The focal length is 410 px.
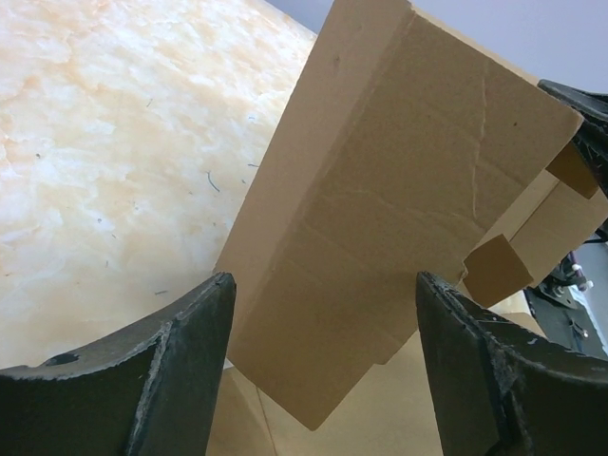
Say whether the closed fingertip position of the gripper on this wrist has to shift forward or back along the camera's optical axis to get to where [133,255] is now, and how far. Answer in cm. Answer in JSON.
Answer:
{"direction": "forward", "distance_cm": 9.0}

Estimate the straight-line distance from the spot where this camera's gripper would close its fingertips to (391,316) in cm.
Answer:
3.1

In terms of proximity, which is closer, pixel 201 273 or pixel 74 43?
pixel 201 273

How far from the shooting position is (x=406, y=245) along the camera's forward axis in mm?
141

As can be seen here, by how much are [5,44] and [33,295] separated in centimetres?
19.9

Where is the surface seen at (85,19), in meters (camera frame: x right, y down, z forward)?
(-0.184, -0.176, 0.352)

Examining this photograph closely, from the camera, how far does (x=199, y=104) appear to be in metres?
0.359

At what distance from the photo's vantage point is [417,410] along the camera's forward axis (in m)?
0.271

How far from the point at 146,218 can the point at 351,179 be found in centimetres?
16.9

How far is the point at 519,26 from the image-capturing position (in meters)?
0.640

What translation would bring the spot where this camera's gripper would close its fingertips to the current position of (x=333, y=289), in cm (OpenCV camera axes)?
(0.4, 0.4, 0.5)

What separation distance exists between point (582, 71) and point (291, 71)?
0.527 meters

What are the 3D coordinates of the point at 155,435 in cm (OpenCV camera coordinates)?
(-2.9, 4.1, 8.1)

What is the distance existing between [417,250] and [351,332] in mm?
44

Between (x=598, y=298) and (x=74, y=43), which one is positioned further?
(x=598, y=298)

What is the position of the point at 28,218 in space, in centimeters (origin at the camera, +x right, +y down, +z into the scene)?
(-14.4, -0.5, 22.1)

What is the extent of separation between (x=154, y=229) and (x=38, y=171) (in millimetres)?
71

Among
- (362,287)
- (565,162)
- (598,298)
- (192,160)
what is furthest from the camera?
(598,298)

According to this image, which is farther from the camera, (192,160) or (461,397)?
(192,160)

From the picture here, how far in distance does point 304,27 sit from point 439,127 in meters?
0.567

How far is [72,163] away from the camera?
25.6 cm

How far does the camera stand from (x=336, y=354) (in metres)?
0.167

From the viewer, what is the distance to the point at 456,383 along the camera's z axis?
101 millimetres

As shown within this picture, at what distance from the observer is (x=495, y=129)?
0.120 m

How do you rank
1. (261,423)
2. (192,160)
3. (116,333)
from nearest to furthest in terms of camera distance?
(116,333) < (261,423) < (192,160)

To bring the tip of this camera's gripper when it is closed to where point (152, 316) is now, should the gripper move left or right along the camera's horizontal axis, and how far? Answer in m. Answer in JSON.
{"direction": "left", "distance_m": 0.044}

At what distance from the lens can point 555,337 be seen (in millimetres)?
423
